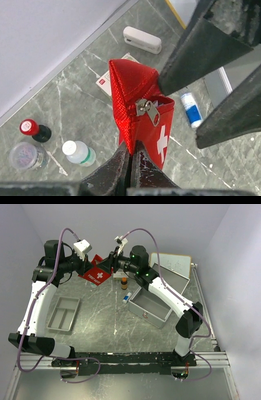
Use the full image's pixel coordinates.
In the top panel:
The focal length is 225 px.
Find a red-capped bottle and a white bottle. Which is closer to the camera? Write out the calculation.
Red-capped bottle: pixel (34, 129), depth ≈ 48.8 cm
White bottle: pixel (78, 152), depth ≈ 44.2 cm
Depths: 44.2 < 48.8
Closer to the camera: white bottle
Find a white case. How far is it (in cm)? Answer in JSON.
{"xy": [141, 39], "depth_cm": 56.7}
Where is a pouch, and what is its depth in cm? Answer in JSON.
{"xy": [139, 117], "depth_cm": 12.5}
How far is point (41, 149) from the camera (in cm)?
52.5
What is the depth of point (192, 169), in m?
0.492
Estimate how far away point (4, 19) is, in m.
0.437
